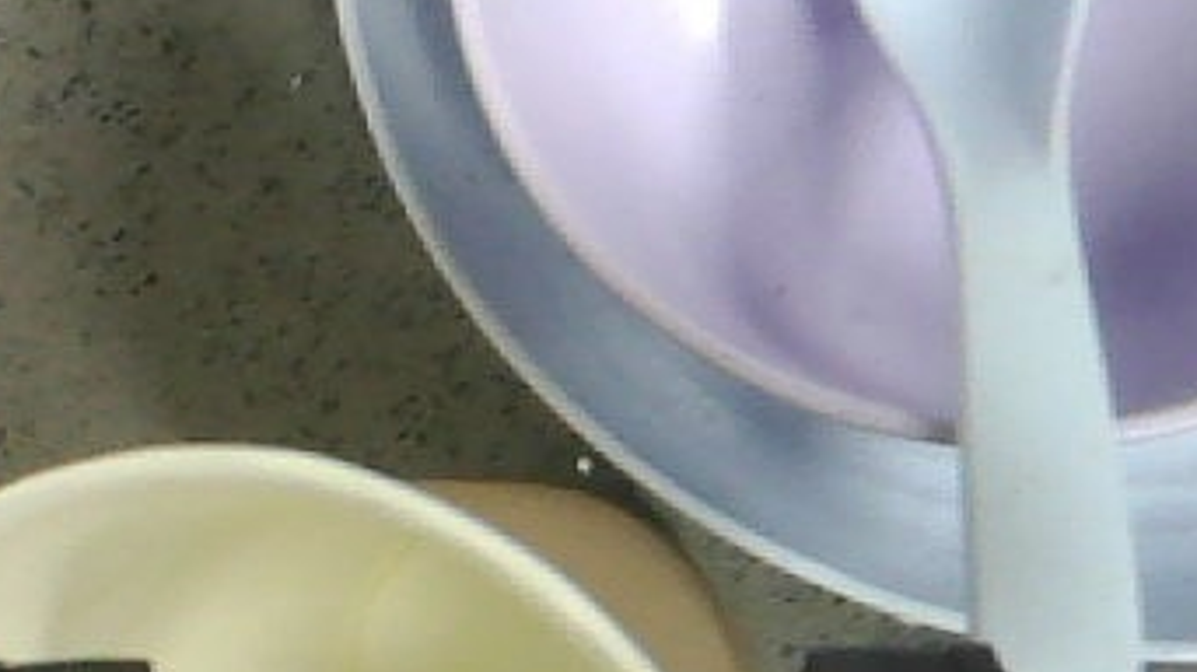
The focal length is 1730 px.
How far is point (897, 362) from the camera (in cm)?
21.7
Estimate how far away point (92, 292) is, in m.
0.28
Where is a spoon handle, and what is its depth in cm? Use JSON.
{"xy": [1044, 477], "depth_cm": 18.5}
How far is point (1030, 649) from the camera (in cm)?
18.1
